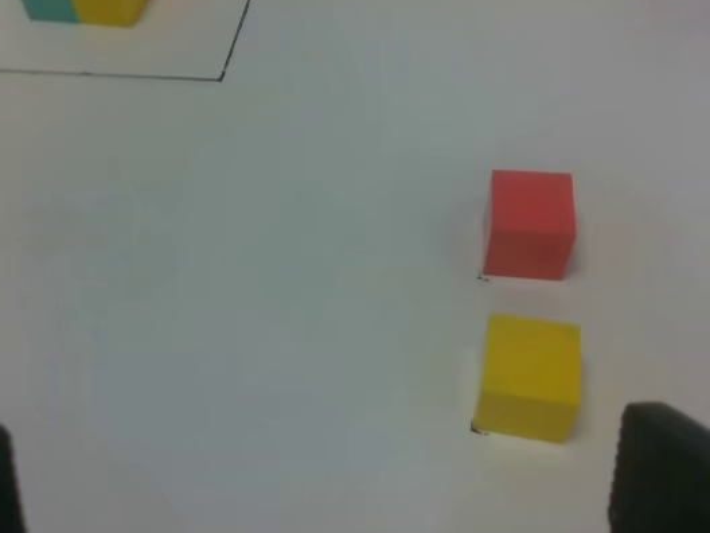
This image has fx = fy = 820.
What's the along-axis gap between the gripper tips and the yellow cube near (530, 377)? A rough figure will do. Write numbers in words. twenty centimetres
To get my fingers lined up with the red cube near (530, 224), which way and how far do I move sideways? A rough figure will do. Write numbers in words. thirteen centimetres to the right
Project the fingertip-to-red cube near (530, 224) vector onto the approach axis: how long is it? A rough figure will do. Write numbers in words. twenty-seven centimetres
Determine whether the yellow cube near (530, 377) is positioned to the right of the gripper in the frame. yep
